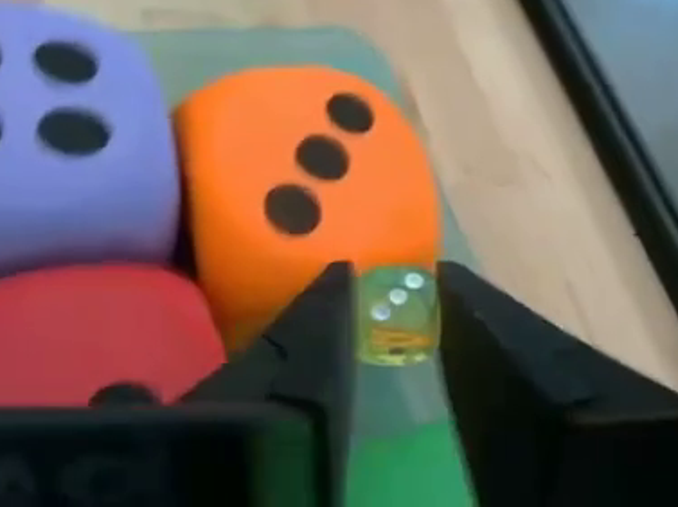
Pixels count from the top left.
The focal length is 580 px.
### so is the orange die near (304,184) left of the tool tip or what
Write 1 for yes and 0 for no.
1

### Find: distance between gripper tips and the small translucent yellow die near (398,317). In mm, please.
It measures 15 millimetres.

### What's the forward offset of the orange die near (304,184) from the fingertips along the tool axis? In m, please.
Close to 0.064 metres.

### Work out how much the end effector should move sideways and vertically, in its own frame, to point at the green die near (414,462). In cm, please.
Go 1.6 centimetres right and 10.3 centimetres down.

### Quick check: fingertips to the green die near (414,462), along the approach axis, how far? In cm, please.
Still 5.7 centimetres.

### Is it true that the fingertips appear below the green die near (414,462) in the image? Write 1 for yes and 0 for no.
0.

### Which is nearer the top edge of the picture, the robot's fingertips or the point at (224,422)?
The robot's fingertips are nearer the top of the picture than the point at (224,422).

